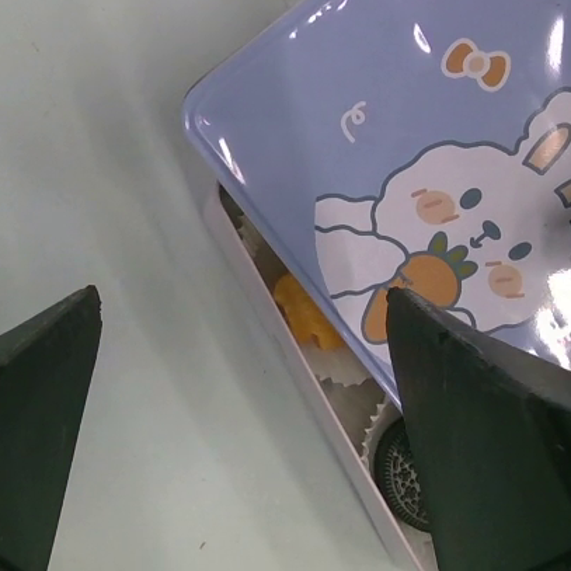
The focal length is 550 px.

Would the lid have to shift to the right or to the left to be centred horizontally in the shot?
left
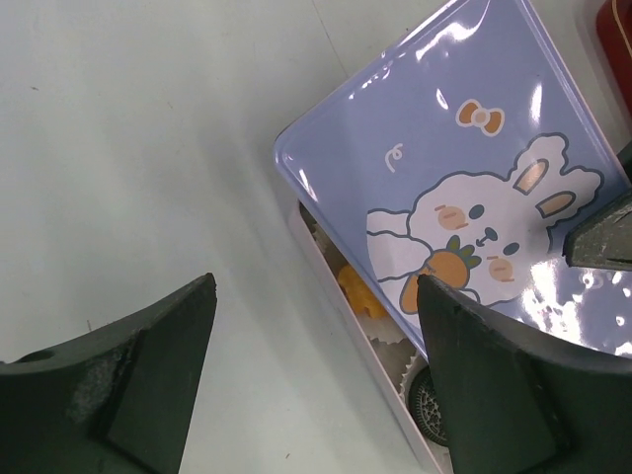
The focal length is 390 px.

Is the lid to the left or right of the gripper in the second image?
right
